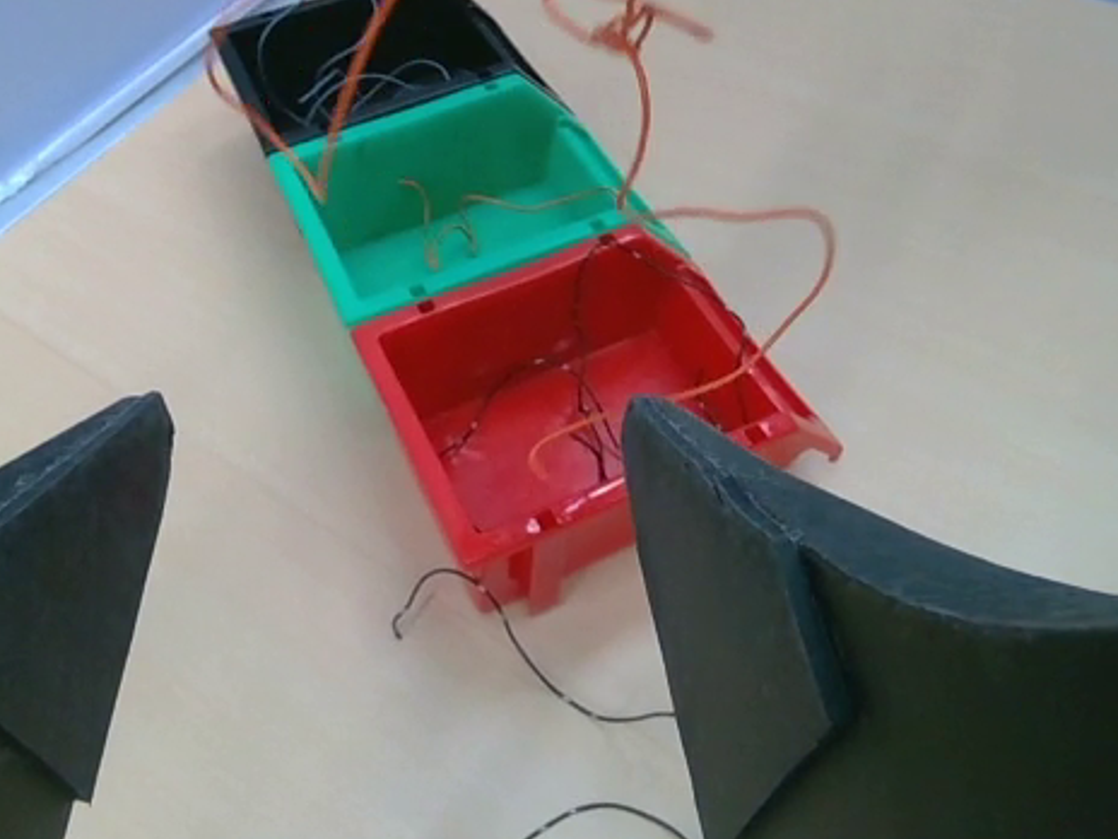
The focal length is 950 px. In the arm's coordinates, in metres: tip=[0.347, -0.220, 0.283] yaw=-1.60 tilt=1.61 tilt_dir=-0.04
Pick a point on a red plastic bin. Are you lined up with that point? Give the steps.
Red plastic bin: at (608, 321)
Spot straight below the gripper: (479, 827)
Error right in the image ~ 0.074 m
Error up in the image ~ 0.214 m
Image right, in the arm's axes = (cos(yaw), sin(yaw)) = (cos(-1.60), sin(-1.60)) = (-0.029, -1.000)
Image up, in the arm's axes = (-sin(yaw), cos(yaw)) = (1.000, -0.029)
Move = error right * image right + error up * image up = 0.074 * (-0.029, -1.000) + 0.214 * (1.000, -0.029) = (0.212, -0.080) m
Target = tip + move = (0.347, -0.220) + (0.212, -0.080) = (0.559, -0.300) m
Length of the move = sqrt(0.212**2 + (-0.080)**2) = 0.227 m
Lined up (within 0.02 m)? 0.227 >= 0.02, so no
